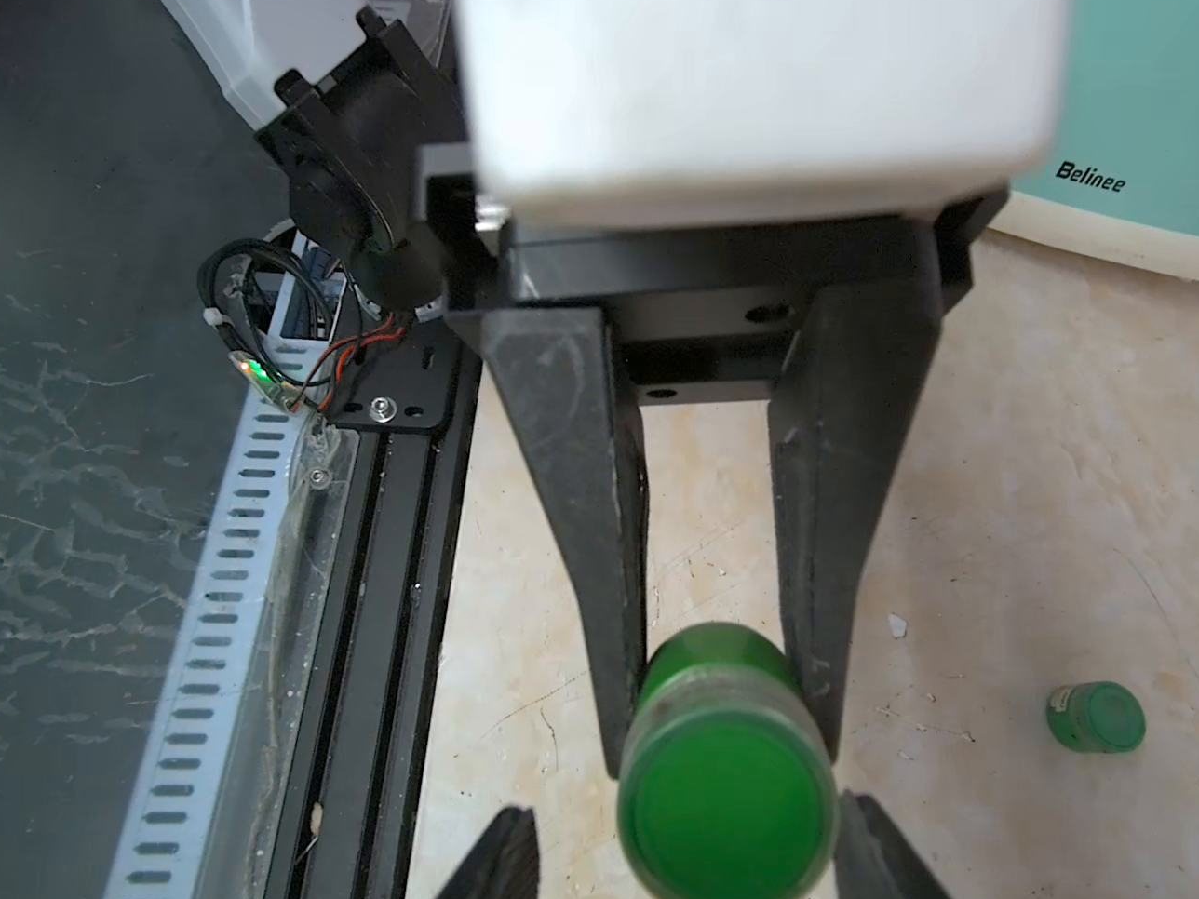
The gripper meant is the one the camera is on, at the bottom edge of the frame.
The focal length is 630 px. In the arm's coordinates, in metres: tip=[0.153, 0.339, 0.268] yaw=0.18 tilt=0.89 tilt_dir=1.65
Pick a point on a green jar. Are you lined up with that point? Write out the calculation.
Green jar: pixel (725, 792)
Where the gripper would land, going straight down: (685, 836)
Error right in the image ≈ 0.005 m
Error up in the image ≈ 0.005 m
Image right, in the arm's axes = (cos(yaw), sin(yaw)) = (cos(0.18), sin(0.18)) = (0.984, 0.179)
Image up, in the arm's axes = (-sin(yaw), cos(yaw)) = (-0.179, 0.984)
Move = error right × image right + error up × image up = 0.005 × (0.984, 0.179) + 0.005 × (-0.179, 0.984) = (0.004, 0.006) m
Target = tip + move = (0.153, 0.339) + (0.004, 0.006) = (0.157, 0.345) m
Length of the move = √(0.004² + 0.006²) = 0.007 m
Lined up (within 0.02 m)? 0.007 < 0.02, so yes
